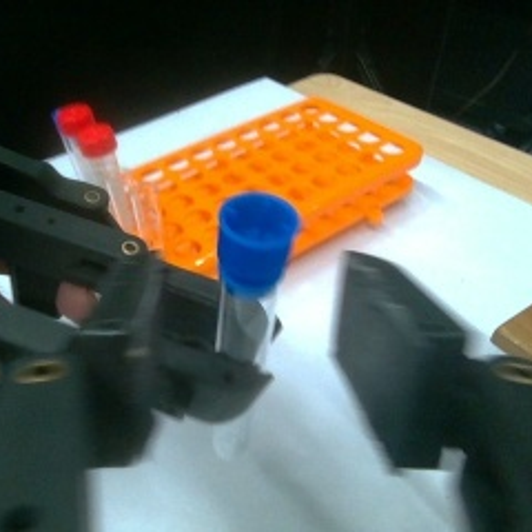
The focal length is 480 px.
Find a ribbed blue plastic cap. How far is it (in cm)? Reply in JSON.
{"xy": [258, 216], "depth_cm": 10.8}
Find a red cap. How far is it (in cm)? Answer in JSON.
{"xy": [98, 136], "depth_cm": 26.4}
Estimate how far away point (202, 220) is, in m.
0.32
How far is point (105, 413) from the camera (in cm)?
7.6
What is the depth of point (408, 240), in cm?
35.2
